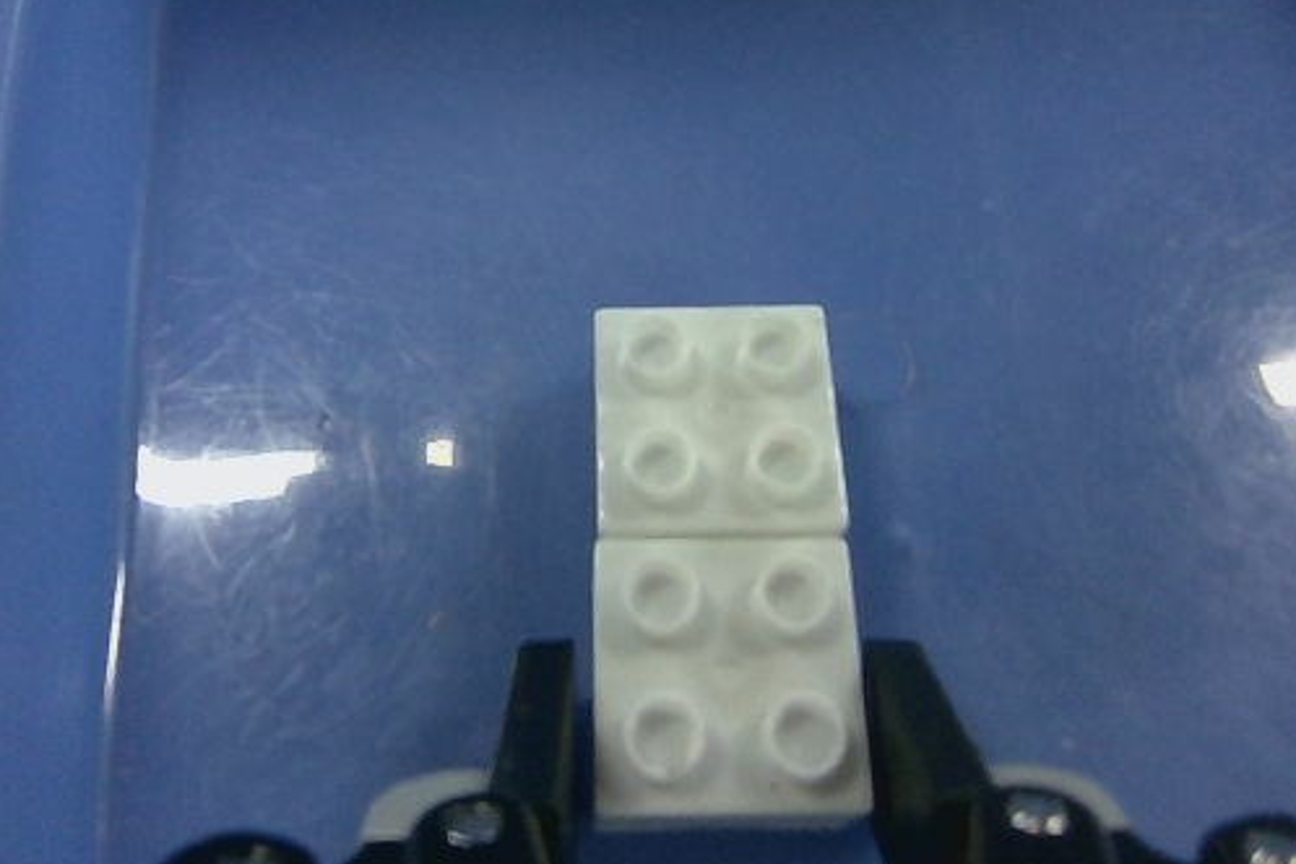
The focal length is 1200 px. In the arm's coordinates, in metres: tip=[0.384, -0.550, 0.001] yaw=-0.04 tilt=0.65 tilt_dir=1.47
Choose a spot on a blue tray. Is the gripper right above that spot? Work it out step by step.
Blue tray: pixel (402, 11)
Where the gripper would land: (721, 722)
Gap right in the picture ≈ -0.053 m
Gap up in the picture ≈ 0.123 m
Picture right, in the arm's axes = (cos(yaw), sin(yaw)) = (cos(-0.04), sin(-0.04)) = (0.999, -0.040)
Picture up, in the arm's axes = (-sin(yaw), cos(yaw)) = (0.040, 0.999)
Move = gap right * picture right + gap up * picture up = -0.053 * (0.999, -0.040) + 0.123 * (0.040, 0.999) = (-0.048, 0.125) m
Goal = tip + move = (0.384, -0.550) + (-0.048, 0.125) = (0.336, -0.425) m
Distance to move = sqrt((-0.048)^2 + 0.125^2) = 0.134 m
Lined up (within 0.02 m)? 0.134 >= 0.02, so no
